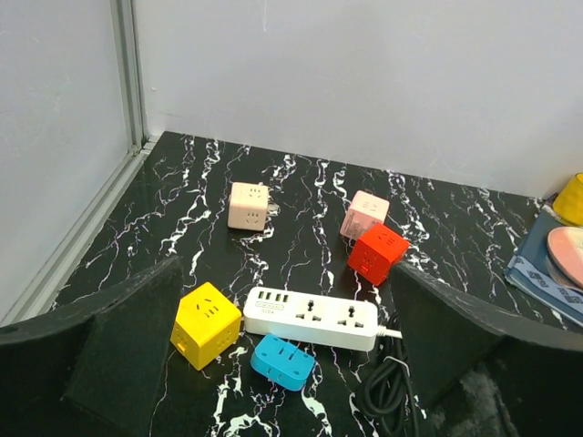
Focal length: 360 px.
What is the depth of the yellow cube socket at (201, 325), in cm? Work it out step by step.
True size: about 7.6 cm
Edges: (177, 349), (229, 300)
Size in the image = sqrt((229 - 177)^2 + (349 - 300)^2) = 71 px
Depth = focal length * true size / size in the image = 360 * 7.6 / 71 = 38.5 cm
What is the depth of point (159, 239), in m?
0.522
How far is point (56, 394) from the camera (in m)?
0.068
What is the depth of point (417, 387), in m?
0.117
